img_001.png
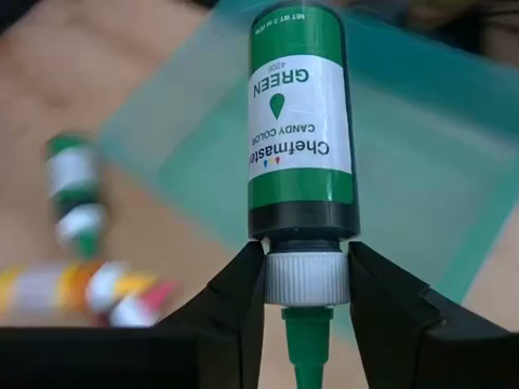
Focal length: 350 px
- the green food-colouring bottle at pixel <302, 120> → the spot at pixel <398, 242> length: 18 cm.
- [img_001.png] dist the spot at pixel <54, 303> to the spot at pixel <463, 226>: 30 cm.
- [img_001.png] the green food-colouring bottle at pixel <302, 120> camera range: 10 cm.
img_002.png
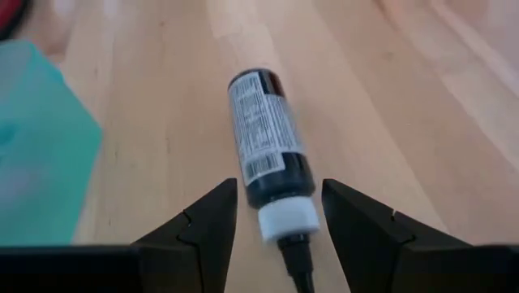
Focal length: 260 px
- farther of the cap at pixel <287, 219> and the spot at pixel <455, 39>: The spot at pixel <455, 39>.
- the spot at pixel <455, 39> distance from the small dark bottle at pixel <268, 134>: 16 cm.
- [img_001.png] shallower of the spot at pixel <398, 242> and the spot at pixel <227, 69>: The spot at pixel <398, 242>.
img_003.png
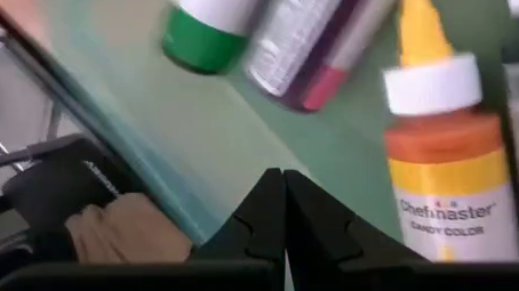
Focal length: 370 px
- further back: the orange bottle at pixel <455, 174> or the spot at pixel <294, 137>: The spot at pixel <294, 137>.
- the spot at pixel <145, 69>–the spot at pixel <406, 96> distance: 15 cm.
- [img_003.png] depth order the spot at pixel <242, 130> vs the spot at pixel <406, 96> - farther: The spot at pixel <242, 130>.
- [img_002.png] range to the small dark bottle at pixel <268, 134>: 13 cm.
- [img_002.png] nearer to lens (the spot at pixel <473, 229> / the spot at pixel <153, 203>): The spot at pixel <473, 229>.
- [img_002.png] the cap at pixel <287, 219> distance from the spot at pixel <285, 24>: 17 cm.
